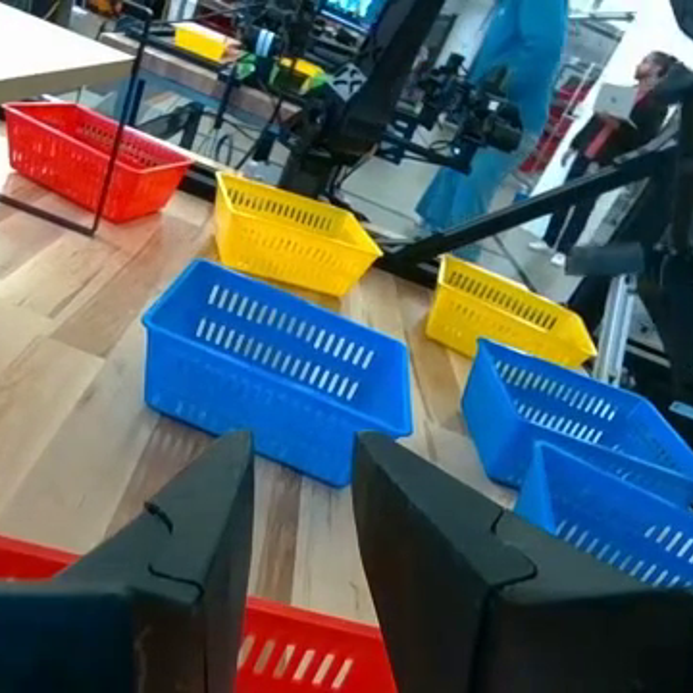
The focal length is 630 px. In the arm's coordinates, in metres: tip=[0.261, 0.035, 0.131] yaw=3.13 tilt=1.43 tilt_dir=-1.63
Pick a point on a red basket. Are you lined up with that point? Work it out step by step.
Red basket: pixel (314, 653)
Where the gripper would land if lowered vertically: below the image
Offset right in the image ≈ 0.048 m
Offset up in the image ≈ 0.049 m
Image right, in the arm's axes = (cos(yaw), sin(yaw)) = (cos(3.13), sin(3.13)) = (-1.000, 0.012)
Image up, in the arm's axes = (-sin(yaw), cos(yaw)) = (-0.012, -1.000)
Move = offset right * image right + offset up * image up = 0.048 * (-1.000, 0.012) + 0.049 * (-0.012, -1.000) = (-0.049, -0.048) m
Goal = tip + move = (0.261, 0.035) + (-0.049, -0.048) = (0.212, -0.013) m
Length of the move = sqrt((-0.049)^2 + (-0.048)^2) = 0.069 m
Lined up (within 0.02 m)? 0.069 >= 0.02, so no
